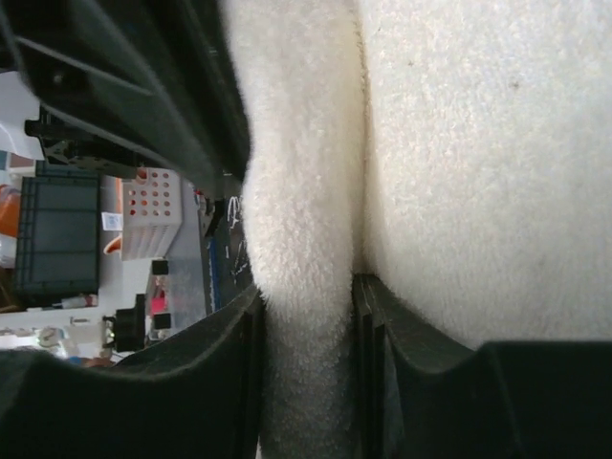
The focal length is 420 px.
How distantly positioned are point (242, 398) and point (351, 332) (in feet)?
0.13

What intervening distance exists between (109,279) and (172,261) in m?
1.65

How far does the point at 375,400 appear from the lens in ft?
0.32

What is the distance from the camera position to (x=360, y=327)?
0.11 meters

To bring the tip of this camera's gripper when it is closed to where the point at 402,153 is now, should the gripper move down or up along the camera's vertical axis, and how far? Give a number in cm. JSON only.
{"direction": "up", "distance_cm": 4.1}

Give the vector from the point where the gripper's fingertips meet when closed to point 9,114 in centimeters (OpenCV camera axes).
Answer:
(-24.1, -11.1, 20.1)

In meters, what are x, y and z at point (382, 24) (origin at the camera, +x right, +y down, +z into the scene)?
(0.024, -0.064, 0.128)

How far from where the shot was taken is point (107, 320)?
3.562ft

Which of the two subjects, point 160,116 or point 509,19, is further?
point 160,116

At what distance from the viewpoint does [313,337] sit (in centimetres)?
12.1

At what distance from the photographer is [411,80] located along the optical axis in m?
0.12

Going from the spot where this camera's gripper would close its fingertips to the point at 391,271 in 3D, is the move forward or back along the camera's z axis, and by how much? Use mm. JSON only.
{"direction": "back", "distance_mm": 22}

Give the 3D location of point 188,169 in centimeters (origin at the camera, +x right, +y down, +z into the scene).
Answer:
(-3.7, -1.9, 13.4)

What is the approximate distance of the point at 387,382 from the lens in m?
0.08

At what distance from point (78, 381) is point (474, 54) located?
0.11m

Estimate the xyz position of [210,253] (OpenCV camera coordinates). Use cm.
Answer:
(-9.6, 2.5, 43.2)

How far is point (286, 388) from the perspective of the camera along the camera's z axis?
0.12 m

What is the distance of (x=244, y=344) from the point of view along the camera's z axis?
0.10 metres

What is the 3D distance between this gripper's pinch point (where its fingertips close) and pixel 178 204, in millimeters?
530

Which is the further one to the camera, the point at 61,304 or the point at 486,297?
the point at 61,304

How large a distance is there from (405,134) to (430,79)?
0.054ft

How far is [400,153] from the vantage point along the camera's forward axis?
0.12 meters

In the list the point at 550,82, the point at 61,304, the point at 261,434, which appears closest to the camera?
the point at 550,82

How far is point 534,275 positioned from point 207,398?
7.1cm

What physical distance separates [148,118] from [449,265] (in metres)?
0.10

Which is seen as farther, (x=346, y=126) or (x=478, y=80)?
(x=346, y=126)

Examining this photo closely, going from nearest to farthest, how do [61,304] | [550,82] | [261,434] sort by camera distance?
[550,82] → [261,434] → [61,304]
